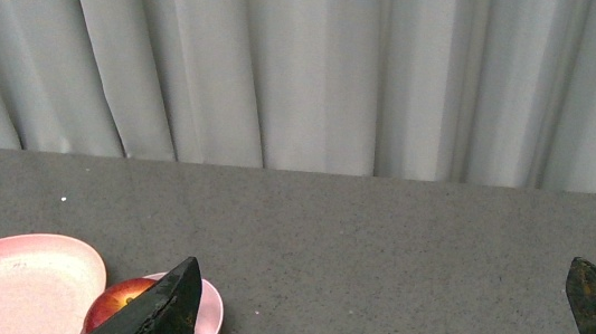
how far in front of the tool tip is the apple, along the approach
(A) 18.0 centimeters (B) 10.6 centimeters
A
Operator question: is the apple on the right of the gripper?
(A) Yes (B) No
B
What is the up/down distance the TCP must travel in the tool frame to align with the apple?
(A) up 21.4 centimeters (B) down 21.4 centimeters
B
